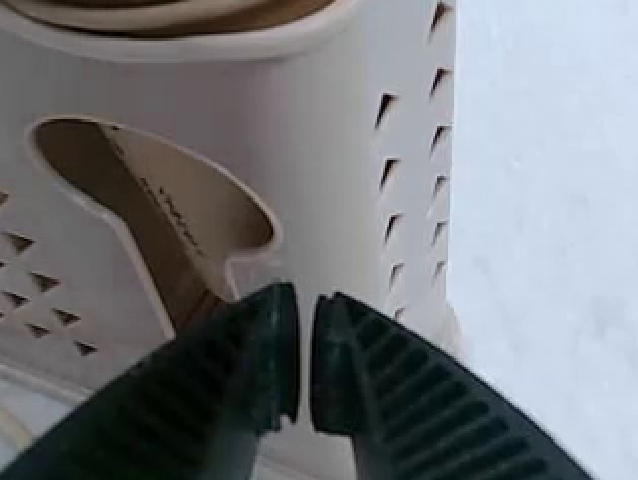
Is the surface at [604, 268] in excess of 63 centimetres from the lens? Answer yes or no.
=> No
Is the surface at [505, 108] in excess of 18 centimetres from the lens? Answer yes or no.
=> Yes
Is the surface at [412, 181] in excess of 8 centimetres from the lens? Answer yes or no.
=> Yes
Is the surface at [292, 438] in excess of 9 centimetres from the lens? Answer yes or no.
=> Yes
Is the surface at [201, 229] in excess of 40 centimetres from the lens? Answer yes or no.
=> No
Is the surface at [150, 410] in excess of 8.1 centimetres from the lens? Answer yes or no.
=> Yes
